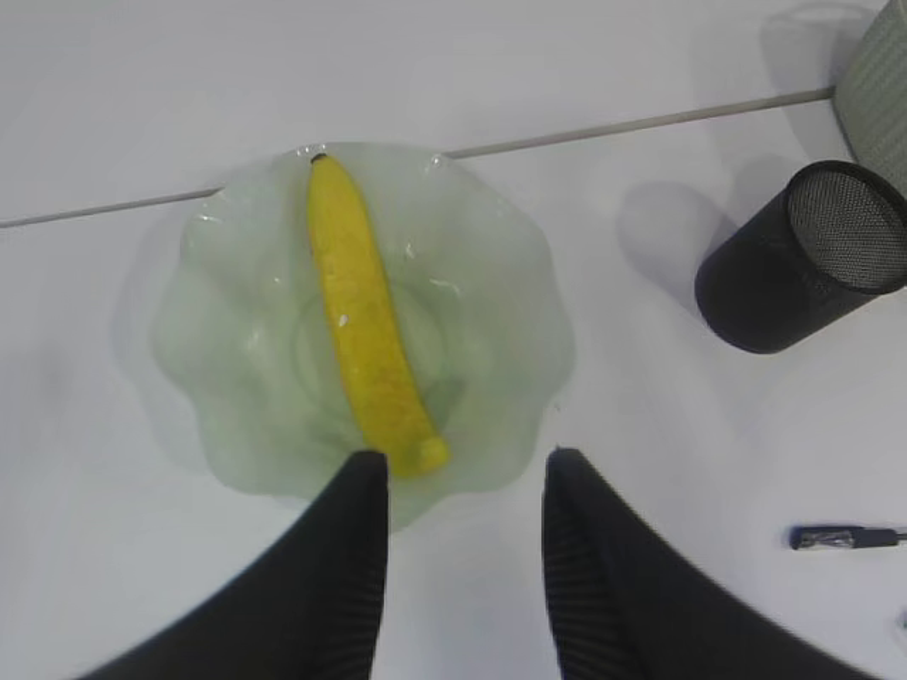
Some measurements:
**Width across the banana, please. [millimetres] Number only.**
36

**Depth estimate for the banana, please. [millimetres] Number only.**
368

